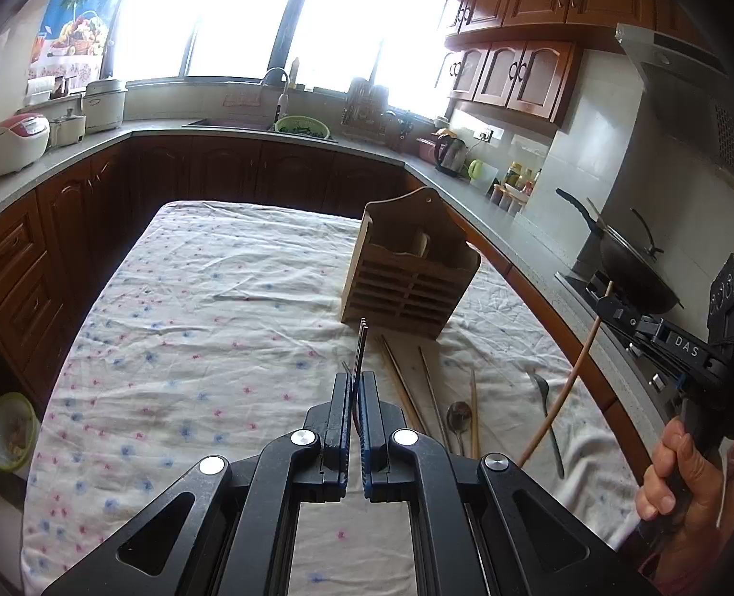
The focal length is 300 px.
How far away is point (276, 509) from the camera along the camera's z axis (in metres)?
0.05

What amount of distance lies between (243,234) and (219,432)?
0.37m

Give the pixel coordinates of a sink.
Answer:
[250,125]

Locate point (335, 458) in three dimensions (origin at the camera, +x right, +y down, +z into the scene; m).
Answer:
(-0.007, 0.041, 0.067)

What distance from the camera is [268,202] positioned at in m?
1.40

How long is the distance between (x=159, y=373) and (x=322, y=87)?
6.515 feet

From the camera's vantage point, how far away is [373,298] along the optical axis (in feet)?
1.21

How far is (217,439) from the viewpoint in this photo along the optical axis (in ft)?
0.69

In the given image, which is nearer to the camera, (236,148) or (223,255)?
(223,255)

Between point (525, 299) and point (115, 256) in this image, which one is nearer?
point (525, 299)

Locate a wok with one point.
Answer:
(633,267)

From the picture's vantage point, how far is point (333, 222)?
0.61 metres

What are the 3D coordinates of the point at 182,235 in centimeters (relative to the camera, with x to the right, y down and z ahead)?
(-32.1, -11.2, 43.6)

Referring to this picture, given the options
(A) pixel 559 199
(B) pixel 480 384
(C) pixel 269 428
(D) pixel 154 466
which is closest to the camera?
(D) pixel 154 466

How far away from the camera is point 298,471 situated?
63 mm

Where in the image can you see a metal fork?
(359, 350)

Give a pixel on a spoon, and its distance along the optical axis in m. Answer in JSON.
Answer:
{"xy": [457, 417], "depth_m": 0.295}

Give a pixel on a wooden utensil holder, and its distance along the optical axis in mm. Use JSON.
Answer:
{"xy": [408, 273], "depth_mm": 349}

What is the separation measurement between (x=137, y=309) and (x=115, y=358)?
0.265ft

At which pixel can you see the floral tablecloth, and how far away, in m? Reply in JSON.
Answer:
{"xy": [197, 326], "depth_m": 0.301}

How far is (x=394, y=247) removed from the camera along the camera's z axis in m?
0.38

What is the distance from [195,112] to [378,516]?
2.12 meters

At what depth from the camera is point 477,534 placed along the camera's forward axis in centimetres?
4.7
